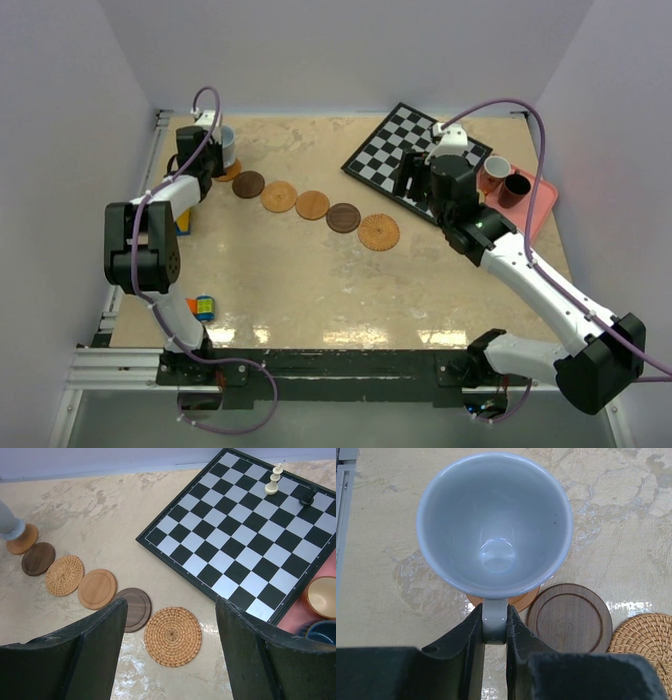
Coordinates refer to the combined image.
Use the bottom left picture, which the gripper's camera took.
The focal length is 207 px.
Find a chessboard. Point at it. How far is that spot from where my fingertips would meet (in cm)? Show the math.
Where the fingertips would meet: pixel (170, 602), depth ≈ 14.9 cm
Chessboard: pixel (247, 532), depth ≈ 40.0 cm
Forward = object depth − fingertip depth = 40.0 − 14.9 = 25.1 cm
Right of the fingertips ≈ 14.8 cm
Down from the fingertips ≈ -10.5 cm
Total distance = √(forward² + right² + down²) = √(25.1² + 14.8² + (-10.5)²) = 31.0 cm
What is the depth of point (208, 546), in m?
0.406
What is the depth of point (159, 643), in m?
0.377
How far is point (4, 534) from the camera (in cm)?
48.7
